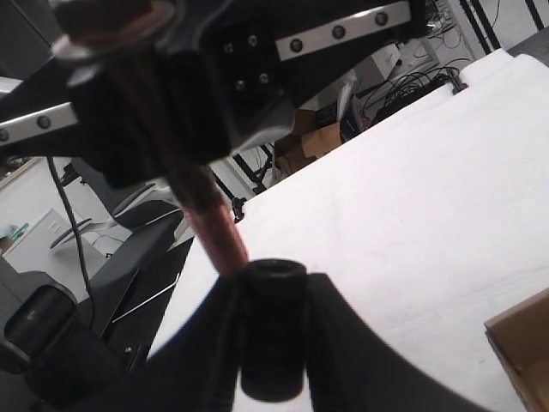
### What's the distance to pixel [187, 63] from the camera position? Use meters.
It's about 0.078 meters away.

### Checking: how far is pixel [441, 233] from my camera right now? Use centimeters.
40.6 centimeters.

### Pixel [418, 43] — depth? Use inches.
About 132.0 inches.

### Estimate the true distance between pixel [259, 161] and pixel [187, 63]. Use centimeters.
Straight line: 314.8 centimeters.

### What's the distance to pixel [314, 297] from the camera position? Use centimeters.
Somewhere near 10.1 centimeters.

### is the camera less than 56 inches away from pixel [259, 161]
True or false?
false

